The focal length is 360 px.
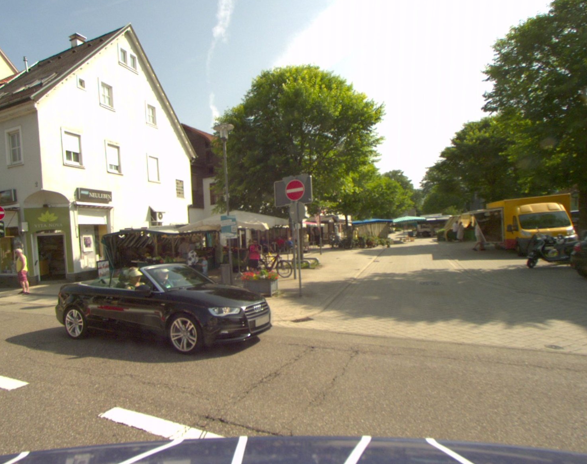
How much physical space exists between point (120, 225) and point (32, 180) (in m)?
4.72

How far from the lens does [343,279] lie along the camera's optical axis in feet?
50.7

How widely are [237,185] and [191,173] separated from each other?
38.1 feet

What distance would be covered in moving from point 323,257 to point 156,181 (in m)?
12.3

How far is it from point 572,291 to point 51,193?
59.0 feet

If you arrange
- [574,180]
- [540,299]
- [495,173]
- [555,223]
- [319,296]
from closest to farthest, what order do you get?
[540,299] → [319,296] → [574,180] → [555,223] → [495,173]

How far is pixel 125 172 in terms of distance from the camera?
1834 cm

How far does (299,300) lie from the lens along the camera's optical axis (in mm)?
11150

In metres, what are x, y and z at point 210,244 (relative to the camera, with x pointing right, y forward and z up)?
(-5.33, 22.45, -0.84)

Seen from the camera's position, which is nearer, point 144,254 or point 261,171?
point 261,171

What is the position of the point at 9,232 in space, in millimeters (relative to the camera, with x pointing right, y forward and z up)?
(-13470, 15555, 5)

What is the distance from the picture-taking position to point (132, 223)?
741 inches

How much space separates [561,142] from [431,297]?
24.2 ft

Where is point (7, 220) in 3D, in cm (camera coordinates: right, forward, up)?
(-1272, 1463, 54)

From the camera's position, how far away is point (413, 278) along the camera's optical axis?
15081 millimetres

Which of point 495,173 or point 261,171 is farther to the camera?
point 495,173

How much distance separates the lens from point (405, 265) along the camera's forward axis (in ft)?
65.1

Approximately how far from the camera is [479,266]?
17378mm

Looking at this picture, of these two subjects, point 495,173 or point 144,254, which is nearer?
point 144,254

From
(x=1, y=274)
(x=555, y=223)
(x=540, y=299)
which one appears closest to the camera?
(x=540, y=299)

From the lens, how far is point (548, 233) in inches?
704

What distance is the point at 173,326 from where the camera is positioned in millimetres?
5409

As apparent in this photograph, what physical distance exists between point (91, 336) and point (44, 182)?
35.9 feet
